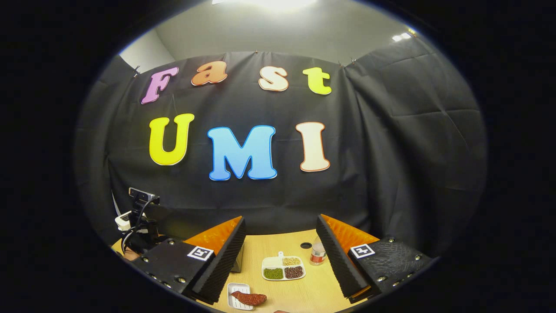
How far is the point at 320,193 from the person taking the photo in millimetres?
701

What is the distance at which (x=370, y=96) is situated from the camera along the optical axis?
2.196 feet

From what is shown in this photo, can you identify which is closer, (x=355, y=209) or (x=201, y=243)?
(x=201, y=243)

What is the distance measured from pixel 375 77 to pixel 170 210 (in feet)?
5.122

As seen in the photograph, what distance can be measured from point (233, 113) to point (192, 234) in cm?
78.7

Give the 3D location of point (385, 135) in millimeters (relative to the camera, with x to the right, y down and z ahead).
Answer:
(589, -152, 596)

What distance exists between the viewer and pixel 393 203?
503mm

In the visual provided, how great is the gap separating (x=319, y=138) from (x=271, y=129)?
0.268 metres

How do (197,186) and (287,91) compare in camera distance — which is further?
(287,91)

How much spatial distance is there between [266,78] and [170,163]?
0.778 metres

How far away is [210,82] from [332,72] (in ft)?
2.924

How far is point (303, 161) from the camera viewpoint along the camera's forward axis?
70.5cm

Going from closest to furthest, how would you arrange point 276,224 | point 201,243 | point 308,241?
point 201,243, point 308,241, point 276,224

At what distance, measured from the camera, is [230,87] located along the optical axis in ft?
2.157

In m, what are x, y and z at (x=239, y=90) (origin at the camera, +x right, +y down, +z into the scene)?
(-0.219, -0.439, 0.672)

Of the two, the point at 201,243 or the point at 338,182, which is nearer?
the point at 201,243

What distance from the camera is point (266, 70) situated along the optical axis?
720 mm

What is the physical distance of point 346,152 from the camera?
755 mm

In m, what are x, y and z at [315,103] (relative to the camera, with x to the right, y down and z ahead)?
(0.223, -0.388, 0.762)

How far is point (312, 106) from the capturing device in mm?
755

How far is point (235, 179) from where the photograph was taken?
63.9 cm

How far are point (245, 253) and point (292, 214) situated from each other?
32.2cm

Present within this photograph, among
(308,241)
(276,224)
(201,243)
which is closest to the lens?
(201,243)
